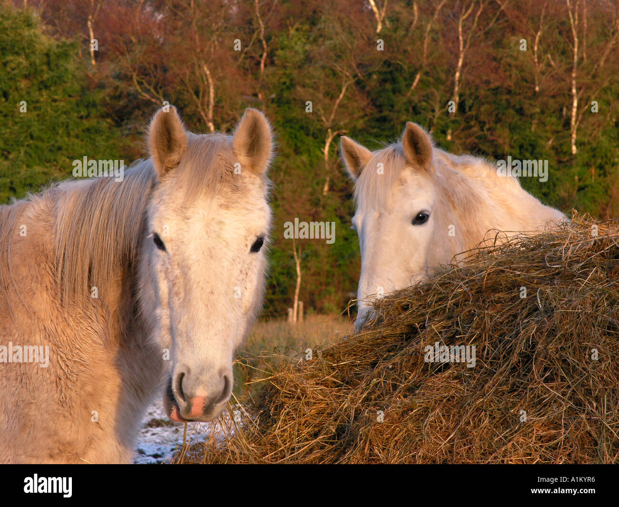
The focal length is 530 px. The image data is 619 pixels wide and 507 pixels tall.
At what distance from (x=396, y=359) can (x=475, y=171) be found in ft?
7.27

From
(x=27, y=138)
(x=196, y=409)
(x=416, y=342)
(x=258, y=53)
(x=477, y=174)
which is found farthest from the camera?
(x=258, y=53)

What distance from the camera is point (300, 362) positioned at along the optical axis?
10.7 feet

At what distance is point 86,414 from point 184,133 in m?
1.38

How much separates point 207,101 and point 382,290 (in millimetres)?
15180

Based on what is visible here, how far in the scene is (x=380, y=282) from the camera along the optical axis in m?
3.81

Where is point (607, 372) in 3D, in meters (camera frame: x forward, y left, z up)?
(2.65, -1.48, -0.59)

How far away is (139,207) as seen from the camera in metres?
2.59

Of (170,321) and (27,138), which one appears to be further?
(27,138)

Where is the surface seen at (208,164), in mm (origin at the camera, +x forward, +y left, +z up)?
(2459, 463, 407)

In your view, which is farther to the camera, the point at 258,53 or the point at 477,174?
the point at 258,53

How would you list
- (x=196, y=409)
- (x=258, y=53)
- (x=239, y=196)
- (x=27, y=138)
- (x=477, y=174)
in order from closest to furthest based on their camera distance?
(x=196, y=409) → (x=239, y=196) → (x=477, y=174) → (x=27, y=138) → (x=258, y=53)

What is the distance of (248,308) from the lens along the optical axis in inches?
99.0

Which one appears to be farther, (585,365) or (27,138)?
(27,138)

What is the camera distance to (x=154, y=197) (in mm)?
2506

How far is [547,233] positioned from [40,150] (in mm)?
15177

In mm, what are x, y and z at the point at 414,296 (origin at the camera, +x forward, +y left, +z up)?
(3459, -682, -277)

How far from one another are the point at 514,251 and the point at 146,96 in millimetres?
16028

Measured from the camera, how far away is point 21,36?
52.9ft

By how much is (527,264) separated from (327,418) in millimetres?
1556

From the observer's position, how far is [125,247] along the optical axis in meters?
2.64

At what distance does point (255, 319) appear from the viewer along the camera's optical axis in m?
2.97

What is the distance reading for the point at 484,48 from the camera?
1941 centimetres
